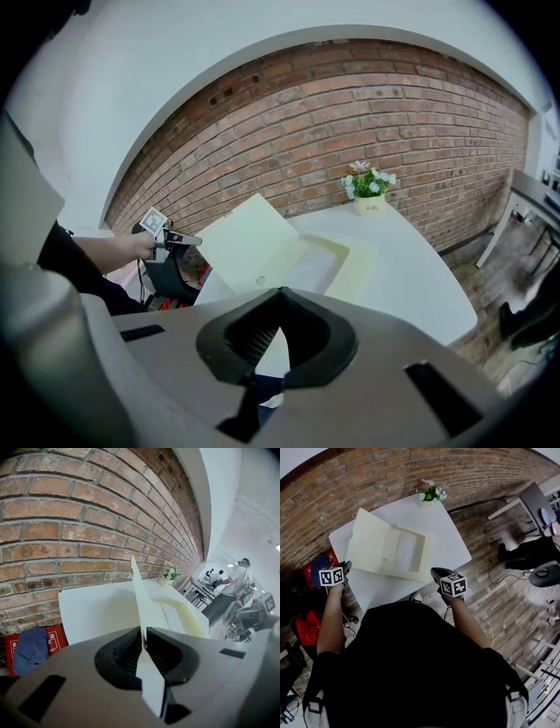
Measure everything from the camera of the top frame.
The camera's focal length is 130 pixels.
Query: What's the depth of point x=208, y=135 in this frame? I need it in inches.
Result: 19.1 inches
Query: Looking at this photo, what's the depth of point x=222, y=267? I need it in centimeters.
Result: 40.3 centimeters
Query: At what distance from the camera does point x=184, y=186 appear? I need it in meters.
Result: 0.634 meters
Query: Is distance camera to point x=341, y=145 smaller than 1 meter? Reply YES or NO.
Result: YES
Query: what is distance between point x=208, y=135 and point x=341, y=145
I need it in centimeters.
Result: 57.1 centimeters
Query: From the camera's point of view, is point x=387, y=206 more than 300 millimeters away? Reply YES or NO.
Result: YES
